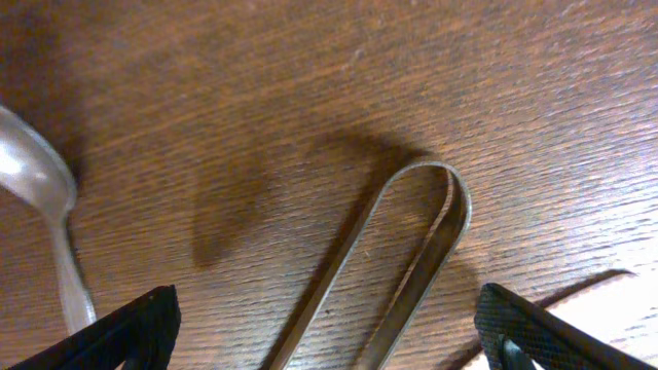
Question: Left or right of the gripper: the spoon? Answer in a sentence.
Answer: To reach the spoon, the hand has to go left.

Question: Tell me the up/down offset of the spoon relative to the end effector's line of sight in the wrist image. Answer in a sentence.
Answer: In the tool frame, the up-or-down offset from the tool line to the spoon is 2.7cm up.

